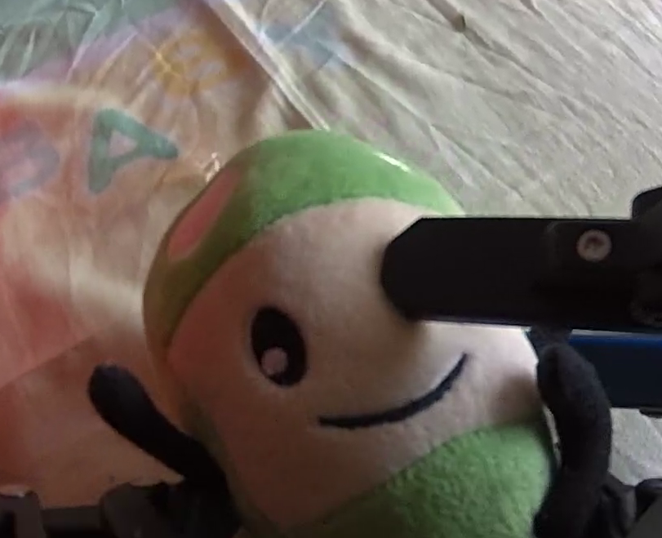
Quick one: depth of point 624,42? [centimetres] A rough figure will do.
25 centimetres
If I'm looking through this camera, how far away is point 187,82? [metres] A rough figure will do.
0.23 metres
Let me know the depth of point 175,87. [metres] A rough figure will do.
0.23 metres
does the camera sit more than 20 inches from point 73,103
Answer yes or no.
no
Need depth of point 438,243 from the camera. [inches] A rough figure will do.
4 inches
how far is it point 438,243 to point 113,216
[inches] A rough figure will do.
5 inches
